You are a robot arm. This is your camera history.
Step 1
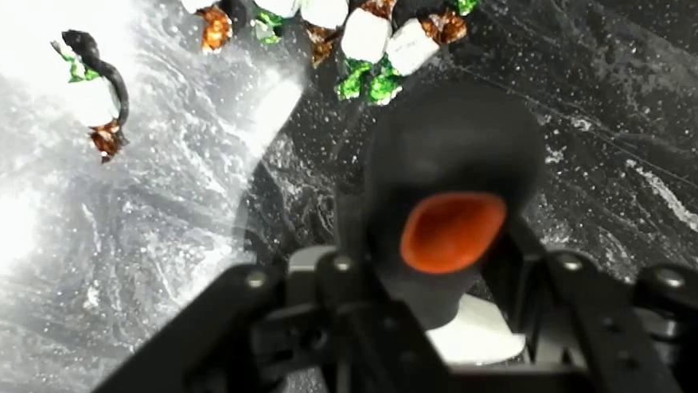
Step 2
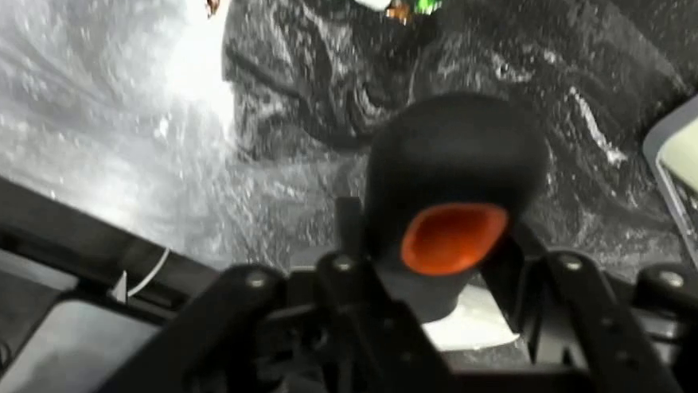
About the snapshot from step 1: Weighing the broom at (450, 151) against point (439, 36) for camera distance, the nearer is the broom at (450, 151).
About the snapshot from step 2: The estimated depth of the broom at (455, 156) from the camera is 126 millimetres.
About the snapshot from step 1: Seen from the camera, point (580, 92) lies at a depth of 302 millimetres.
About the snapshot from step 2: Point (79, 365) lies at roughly 511 millimetres from the camera.
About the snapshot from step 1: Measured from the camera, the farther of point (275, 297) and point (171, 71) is point (171, 71).
